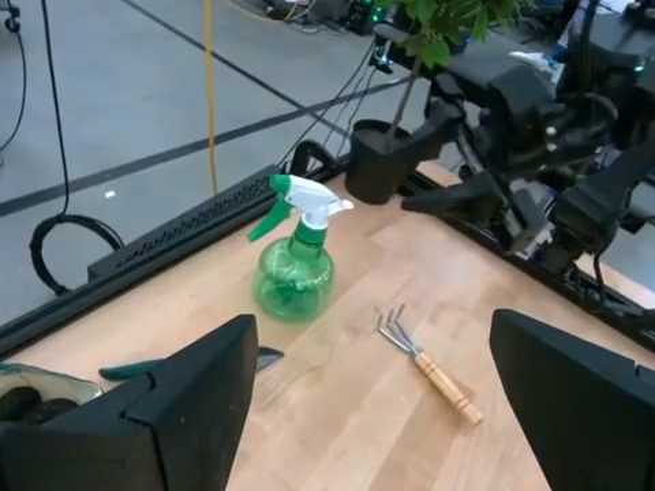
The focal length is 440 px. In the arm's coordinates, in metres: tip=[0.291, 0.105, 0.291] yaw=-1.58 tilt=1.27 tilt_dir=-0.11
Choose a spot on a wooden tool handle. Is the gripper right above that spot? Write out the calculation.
Wooden tool handle: pixel (431, 370)
Going straight down, the gripper lands: below the image
Gap right in the image ≈ 0.197 m
Gap up in the image ≈ 0.229 m
Image right, in the arm's axes = (cos(yaw), sin(yaw)) = (cos(-1.58), sin(-1.58)) = (-0.009, -1.000)
Image up, in the arm's axes = (-sin(yaw), cos(yaw)) = (1.000, -0.009)
Move = gap right · image right + gap up · image up = 0.197 · (-0.009, -1.000) + 0.229 · (1.000, -0.009) = (0.227, -0.199) m
Goal = tip + move = (0.291, 0.105) + (0.227, -0.199) = (0.518, -0.094) m
Length of the move = √(0.227² + (-0.199)²) = 0.302 m
Lined up (within 0.02 m)? 0.302 ≥ 0.02, so no
